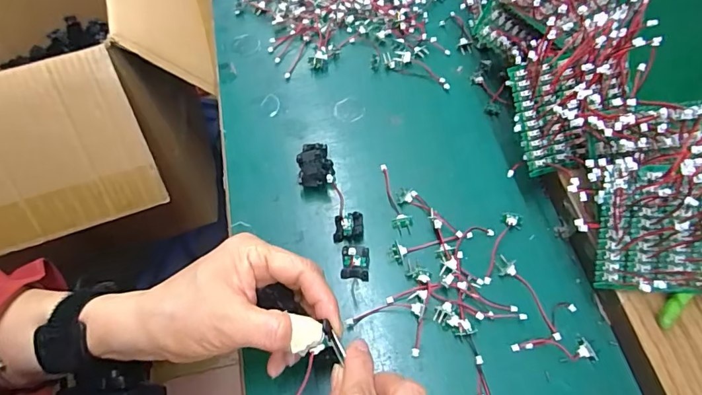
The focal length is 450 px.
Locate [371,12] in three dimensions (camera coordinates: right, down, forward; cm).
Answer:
(2.2, -19.1, 46.7)

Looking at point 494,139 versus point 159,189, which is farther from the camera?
point 159,189

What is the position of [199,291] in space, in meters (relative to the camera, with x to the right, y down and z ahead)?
(-0.083, 0.051, 0.246)

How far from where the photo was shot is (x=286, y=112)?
419 mm

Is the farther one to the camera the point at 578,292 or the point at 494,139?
the point at 494,139

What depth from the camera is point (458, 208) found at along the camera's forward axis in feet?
1.198

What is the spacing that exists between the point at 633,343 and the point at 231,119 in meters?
0.361

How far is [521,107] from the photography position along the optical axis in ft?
1.087

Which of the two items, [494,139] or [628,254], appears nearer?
[628,254]

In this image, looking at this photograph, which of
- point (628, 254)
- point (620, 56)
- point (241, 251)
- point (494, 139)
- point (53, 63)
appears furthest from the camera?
point (53, 63)

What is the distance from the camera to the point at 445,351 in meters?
0.310

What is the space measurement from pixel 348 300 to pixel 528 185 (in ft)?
0.570

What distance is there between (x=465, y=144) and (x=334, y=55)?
0.526 ft

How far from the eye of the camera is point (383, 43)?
0.453 m

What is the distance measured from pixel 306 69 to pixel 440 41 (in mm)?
136

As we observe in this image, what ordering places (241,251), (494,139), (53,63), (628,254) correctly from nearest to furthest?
(241,251) < (628,254) < (494,139) < (53,63)

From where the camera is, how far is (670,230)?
27.7 cm

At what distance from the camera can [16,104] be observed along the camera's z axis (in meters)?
0.449

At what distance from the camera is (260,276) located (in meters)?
0.265

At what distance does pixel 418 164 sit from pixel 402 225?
63 mm

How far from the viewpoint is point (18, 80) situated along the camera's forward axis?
0.444 meters

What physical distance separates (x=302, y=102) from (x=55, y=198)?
28.9cm

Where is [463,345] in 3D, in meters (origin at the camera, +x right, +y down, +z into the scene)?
(0.077, 0.102, 0.310)
